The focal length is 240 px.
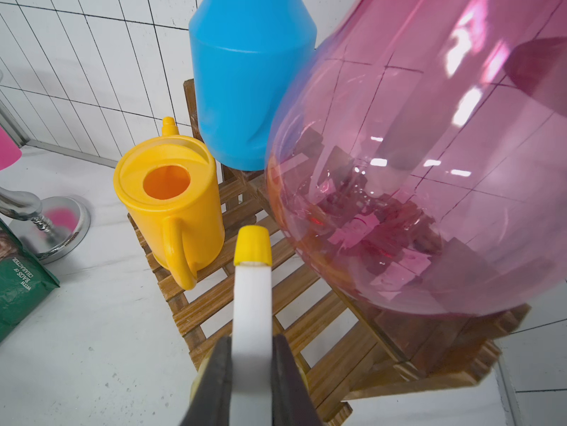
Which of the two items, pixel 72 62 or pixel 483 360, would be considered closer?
pixel 483 360

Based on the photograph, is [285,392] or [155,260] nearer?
[285,392]

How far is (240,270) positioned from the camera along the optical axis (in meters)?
0.091

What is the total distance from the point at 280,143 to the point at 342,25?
0.049 metres

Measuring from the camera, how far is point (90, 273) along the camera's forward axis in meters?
0.398

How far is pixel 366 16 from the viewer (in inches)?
3.48

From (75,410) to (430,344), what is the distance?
1.445 feet

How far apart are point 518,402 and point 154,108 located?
0.807 metres

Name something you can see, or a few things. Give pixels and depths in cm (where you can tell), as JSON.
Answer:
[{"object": "blue sprayer", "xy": [244, 92], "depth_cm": 16.0}, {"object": "pink sprayer", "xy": [436, 166]}]

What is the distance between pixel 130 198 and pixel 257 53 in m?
0.145

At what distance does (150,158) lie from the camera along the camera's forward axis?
212 millimetres

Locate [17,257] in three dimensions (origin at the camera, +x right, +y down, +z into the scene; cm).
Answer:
(-44.6, 7.0, 33.9)

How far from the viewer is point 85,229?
17.33 inches

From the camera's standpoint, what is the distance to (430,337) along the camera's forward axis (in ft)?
0.508

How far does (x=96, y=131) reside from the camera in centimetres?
53.0

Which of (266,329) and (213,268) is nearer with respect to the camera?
(266,329)

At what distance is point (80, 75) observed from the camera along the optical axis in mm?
431

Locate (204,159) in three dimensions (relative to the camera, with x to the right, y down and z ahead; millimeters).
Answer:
(-78, -48, 222)
